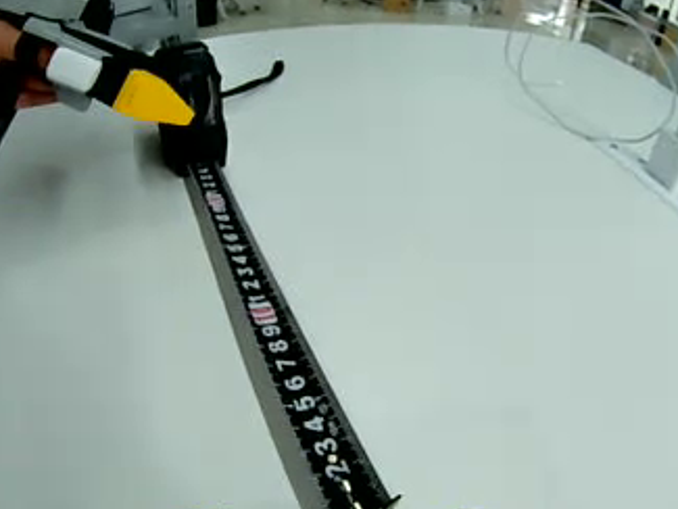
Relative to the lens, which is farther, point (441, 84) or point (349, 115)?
point (441, 84)

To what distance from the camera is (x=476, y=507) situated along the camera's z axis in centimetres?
14.4

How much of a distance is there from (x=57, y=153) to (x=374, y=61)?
0.363 m

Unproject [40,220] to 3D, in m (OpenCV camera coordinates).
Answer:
(-0.211, -0.030, 0.263)

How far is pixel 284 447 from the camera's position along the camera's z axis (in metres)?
0.160

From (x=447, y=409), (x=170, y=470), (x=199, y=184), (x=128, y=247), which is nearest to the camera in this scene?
(x=170, y=470)

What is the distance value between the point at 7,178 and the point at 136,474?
31.4cm

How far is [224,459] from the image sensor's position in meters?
0.154

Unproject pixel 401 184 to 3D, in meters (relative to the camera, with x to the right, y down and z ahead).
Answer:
(0.043, -0.048, 0.299)

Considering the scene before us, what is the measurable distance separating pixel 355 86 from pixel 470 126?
126 millimetres

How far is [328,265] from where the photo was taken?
0.774 ft

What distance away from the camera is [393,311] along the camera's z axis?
21.5cm

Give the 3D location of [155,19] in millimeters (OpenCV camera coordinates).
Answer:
(-501, -662, 1028)

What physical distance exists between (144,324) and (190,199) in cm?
10.2

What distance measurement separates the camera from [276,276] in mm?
229

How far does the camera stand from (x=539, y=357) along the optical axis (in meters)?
0.198

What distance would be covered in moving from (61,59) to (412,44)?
0.485 meters

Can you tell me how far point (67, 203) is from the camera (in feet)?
0.906

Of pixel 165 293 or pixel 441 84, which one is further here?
pixel 441 84

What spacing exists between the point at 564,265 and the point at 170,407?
9.18 inches

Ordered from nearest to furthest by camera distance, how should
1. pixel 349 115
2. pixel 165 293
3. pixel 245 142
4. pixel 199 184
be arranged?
pixel 165 293 < pixel 199 184 < pixel 245 142 < pixel 349 115

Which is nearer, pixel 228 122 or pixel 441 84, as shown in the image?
pixel 228 122

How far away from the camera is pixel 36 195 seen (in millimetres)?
286
